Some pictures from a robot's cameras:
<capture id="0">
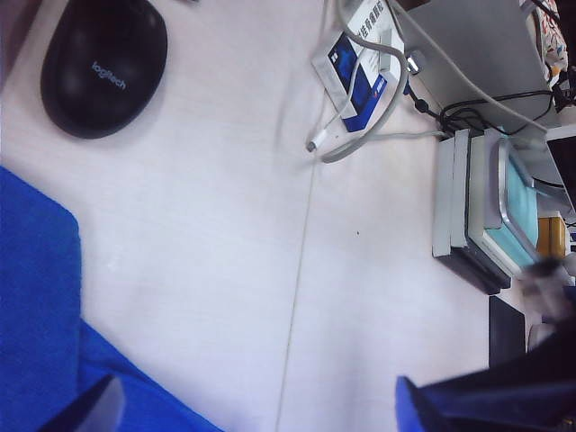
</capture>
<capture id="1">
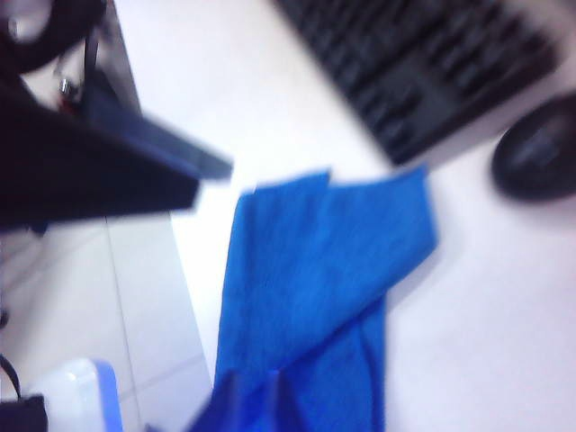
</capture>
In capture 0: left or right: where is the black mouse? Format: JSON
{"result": "left"}
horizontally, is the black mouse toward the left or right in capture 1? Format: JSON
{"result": "right"}
